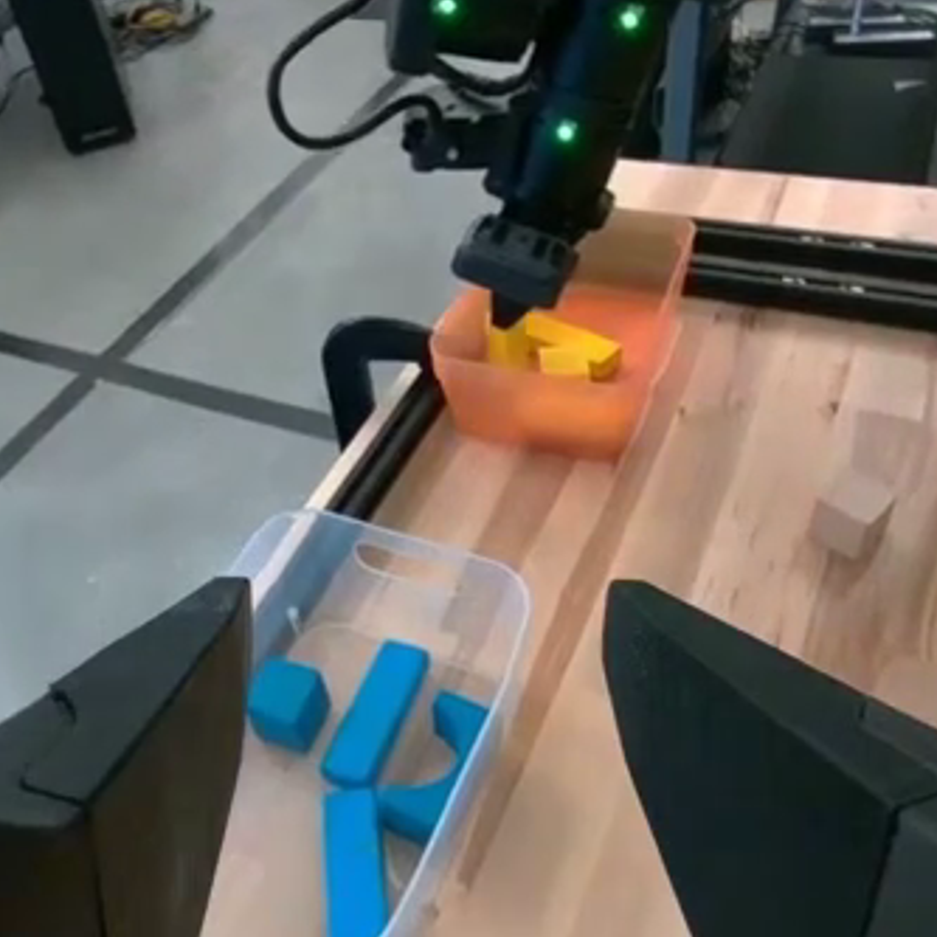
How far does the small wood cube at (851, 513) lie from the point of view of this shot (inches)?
roughly 18.1 in
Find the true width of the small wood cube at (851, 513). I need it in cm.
roughly 3.6 cm
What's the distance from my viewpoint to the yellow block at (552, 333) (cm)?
roughly 62.0 cm
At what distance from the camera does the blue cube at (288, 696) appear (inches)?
roughly 17.0 in
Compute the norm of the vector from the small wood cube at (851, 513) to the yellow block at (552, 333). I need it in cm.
roughly 22.9 cm
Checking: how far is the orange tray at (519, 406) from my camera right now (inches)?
roughly 21.9 in
